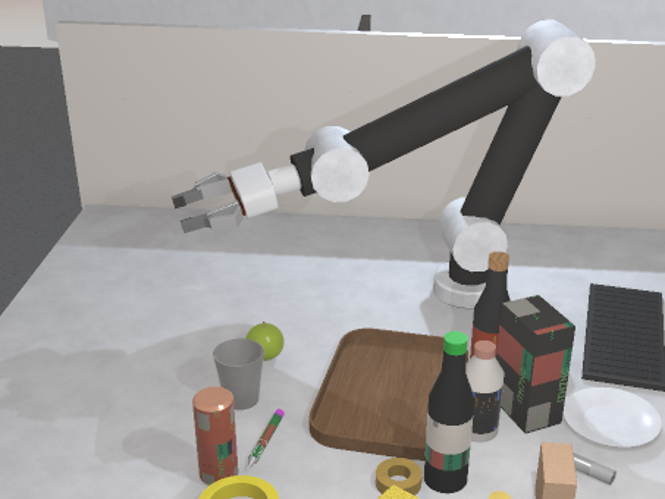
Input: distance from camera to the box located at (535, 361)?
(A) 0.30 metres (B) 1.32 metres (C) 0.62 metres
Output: B
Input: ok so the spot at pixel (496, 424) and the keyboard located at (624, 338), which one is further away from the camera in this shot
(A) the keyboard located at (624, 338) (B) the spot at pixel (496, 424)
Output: A
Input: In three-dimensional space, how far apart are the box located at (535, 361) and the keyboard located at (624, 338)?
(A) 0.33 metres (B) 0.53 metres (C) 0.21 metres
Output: A
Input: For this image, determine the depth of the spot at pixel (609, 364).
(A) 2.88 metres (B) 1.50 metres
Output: B
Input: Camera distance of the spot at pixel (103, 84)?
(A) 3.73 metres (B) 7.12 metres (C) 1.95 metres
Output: C
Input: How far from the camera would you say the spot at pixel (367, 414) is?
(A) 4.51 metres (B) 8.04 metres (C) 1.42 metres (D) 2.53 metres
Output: C
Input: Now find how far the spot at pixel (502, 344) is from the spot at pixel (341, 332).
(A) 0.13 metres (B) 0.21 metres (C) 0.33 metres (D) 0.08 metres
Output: C
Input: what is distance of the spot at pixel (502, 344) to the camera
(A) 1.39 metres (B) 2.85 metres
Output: A
